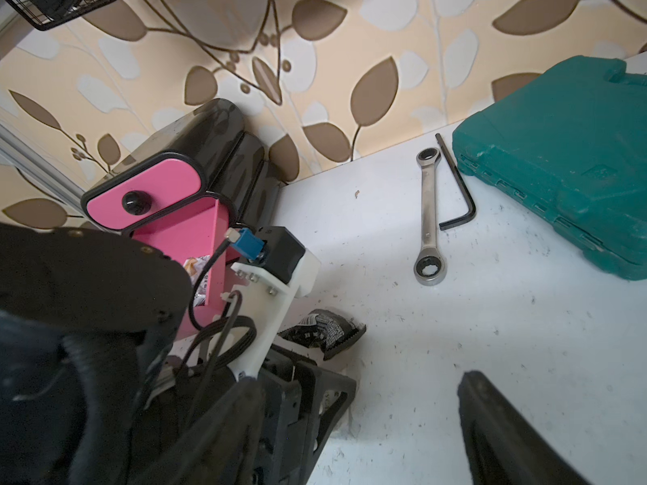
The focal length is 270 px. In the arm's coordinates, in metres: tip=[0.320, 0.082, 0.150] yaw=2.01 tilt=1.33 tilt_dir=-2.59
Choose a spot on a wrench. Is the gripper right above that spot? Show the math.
Wrench: at (431, 265)
Going straight down, the gripper lands at: (445, 477)
Gap right in the picture ≈ 0.026 m (measured parallel to the ground, though from here the point appears left of the landing spot)
Gap up in the picture ≈ 0.168 m
Picture right, in the arm's axes = (cos(yaw), sin(yaw)) = (cos(2.01), sin(2.01)) = (-0.425, 0.905)
Picture up, in the arm's axes = (-sin(yaw), cos(yaw)) = (-0.905, -0.425)
Move = gap right × picture right + gap up × picture up = 0.026 × (-0.425, 0.905) + 0.168 × (-0.905, -0.425) = (-0.163, -0.048) m
Target = tip + move = (0.320, 0.082) + (-0.163, -0.048) = (0.157, 0.034) m
Length of the move = √((-0.163)² + (-0.048)²) = 0.170 m
Lined up (within 0.02 m)? 0.170 ≥ 0.02, so no
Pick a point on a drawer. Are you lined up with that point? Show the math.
Drawer: at (170, 180)
Going straight down, the gripper lands at: (445, 477)
Gap right in the picture ≈ -0.284 m
Gap up in the picture ≈ 0.296 m
Picture right, in the arm's axes = (cos(yaw), sin(yaw)) = (cos(2.01), sin(2.01)) = (-0.425, 0.905)
Picture up, in the arm's axes = (-sin(yaw), cos(yaw)) = (-0.905, -0.425)
Move = gap right × picture right + gap up × picture up = -0.284 × (-0.425, 0.905) + 0.296 × (-0.905, -0.425) = (-0.147, -0.383) m
Target = tip + move = (0.320, 0.082) + (-0.147, -0.383) = (0.173, -0.301) m
Length of the move = √((-0.147)² + (-0.383)²) = 0.410 m
Lined up (within 0.02 m)? 0.410 ≥ 0.02, so no
